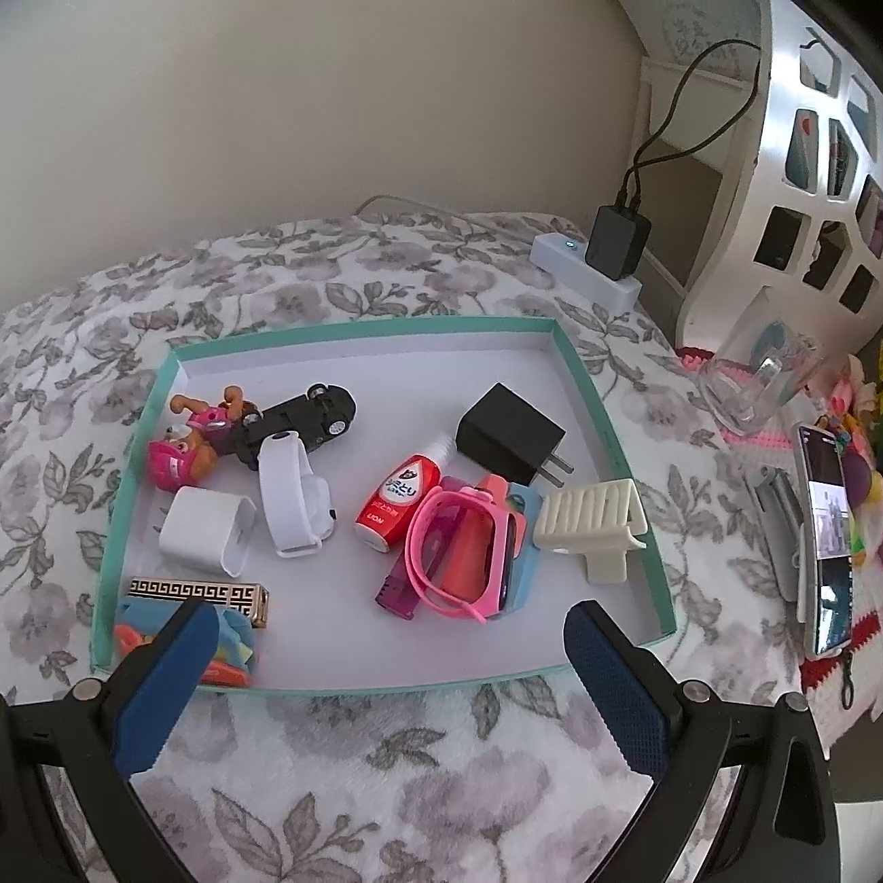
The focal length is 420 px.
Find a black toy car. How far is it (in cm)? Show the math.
Position in the image: (318, 415)
Edge pixels: (235, 451), (353, 400)
Span in the image = √((353 − 235)² + (451 − 400)²) = 129 px
Physical span ≈ 7.5 cm
Depth = focal length × physical span ÷ span in the image = 420 × 7.5 ÷ 129 = 24.4 cm
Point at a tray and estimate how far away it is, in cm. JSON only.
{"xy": [412, 375], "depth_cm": 28.6}
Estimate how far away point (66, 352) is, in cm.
34.2
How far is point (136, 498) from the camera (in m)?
0.22
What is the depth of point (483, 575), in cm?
18.8
